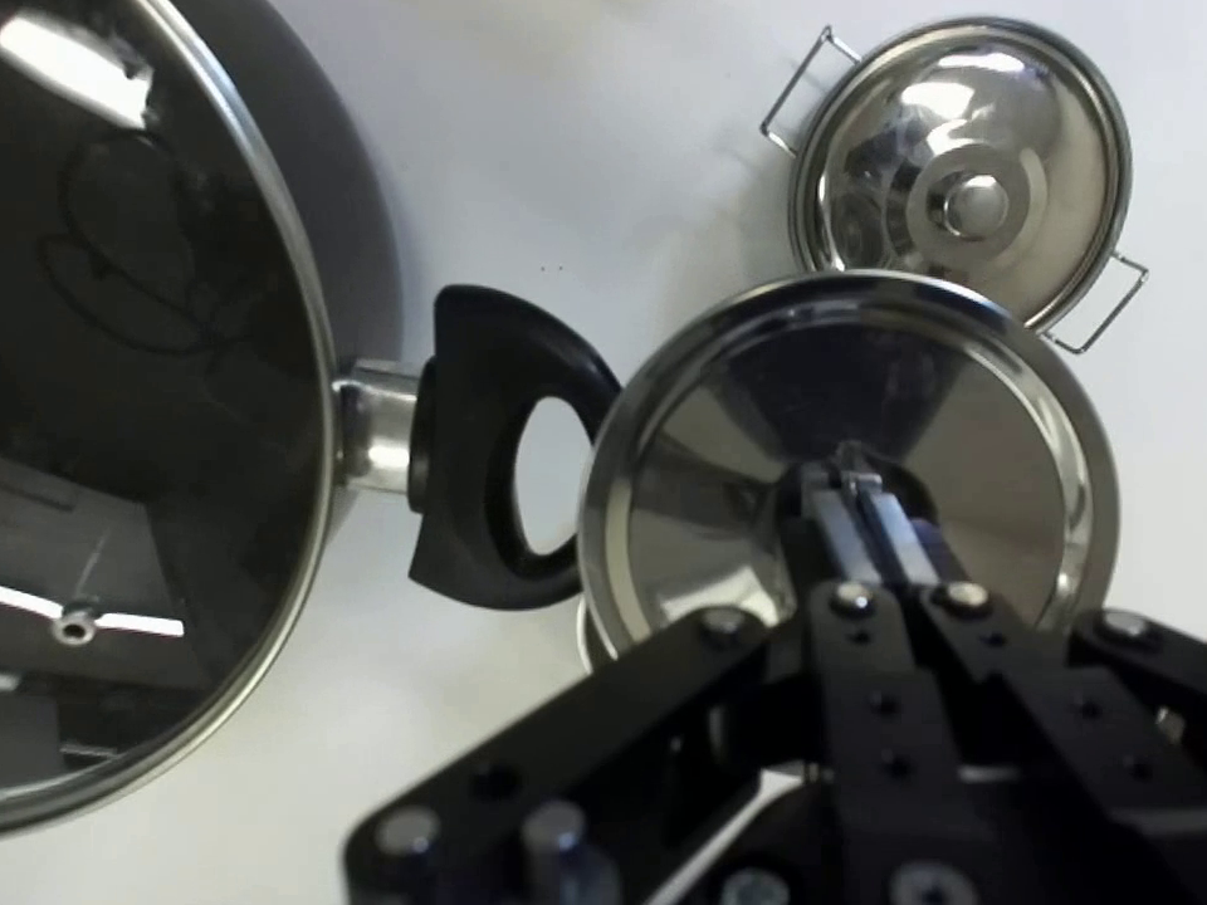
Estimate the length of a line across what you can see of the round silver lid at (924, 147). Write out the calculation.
True size ~ 9.6 cm
Edge pixels: (814, 119), (1126, 201)
Size in the image = sqrt((1126 - 814)**2 + (201 - 119)**2) = 323 px
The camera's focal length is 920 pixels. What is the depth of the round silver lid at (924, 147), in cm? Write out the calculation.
Depth = focal length * true size / size in the image = 920 * 9.6 / 323 = 27.3 cm
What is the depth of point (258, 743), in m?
0.383
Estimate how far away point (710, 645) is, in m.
0.114
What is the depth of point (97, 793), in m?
0.236
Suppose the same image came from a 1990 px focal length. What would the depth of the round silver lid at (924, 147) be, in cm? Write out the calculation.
Depth = focal length * true size / size in the image = 1990 * 9.6 / 323 = 59.1 cm
